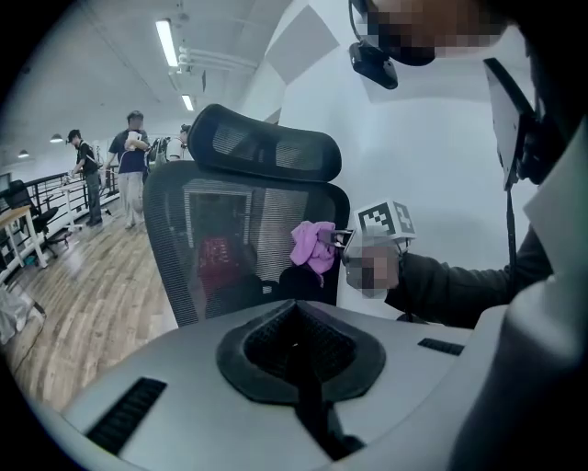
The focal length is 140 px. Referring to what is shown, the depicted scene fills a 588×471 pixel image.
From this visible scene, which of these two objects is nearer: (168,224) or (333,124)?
(168,224)

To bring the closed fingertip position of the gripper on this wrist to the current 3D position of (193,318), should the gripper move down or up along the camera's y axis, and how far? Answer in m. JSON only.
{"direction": "down", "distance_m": 0.126}

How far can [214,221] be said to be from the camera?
0.267 metres

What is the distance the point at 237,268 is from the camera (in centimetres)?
29.2

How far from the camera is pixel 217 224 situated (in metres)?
0.270

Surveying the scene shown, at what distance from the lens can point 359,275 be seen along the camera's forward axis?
0.231 meters

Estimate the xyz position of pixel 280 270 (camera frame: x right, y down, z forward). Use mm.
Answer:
(-35, 98, 352)

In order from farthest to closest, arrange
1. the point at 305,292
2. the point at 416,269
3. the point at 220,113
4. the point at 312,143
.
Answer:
the point at 305,292, the point at 312,143, the point at 220,113, the point at 416,269

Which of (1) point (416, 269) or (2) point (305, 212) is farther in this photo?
(2) point (305, 212)

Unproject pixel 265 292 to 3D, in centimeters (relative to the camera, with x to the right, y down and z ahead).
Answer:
(-7.3, 14.9, 32.6)

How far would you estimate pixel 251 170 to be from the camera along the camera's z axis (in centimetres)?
29.4

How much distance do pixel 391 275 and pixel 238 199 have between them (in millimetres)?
337

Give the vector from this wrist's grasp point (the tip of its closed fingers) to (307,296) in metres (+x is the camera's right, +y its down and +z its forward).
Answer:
(0.031, 0.136, 0.282)

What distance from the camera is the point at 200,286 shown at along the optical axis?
0.801 ft

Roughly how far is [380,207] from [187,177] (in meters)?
0.360

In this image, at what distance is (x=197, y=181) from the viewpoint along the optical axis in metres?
0.241

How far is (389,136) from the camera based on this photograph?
34.9cm

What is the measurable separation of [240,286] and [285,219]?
20.0 centimetres

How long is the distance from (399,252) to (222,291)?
1.145ft

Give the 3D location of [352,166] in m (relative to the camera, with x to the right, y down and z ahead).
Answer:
(0.216, -0.251, 0.464)

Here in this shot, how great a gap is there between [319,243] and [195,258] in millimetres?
283

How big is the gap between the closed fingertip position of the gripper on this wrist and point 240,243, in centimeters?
23.0

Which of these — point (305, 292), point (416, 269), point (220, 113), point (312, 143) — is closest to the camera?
point (416, 269)

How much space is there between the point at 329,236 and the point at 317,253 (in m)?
0.060

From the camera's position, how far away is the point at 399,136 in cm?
32.1

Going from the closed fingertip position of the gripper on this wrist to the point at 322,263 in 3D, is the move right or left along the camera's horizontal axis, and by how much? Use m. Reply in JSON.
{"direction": "right", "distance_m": 0.066}

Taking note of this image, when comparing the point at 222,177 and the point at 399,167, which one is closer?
the point at 222,177
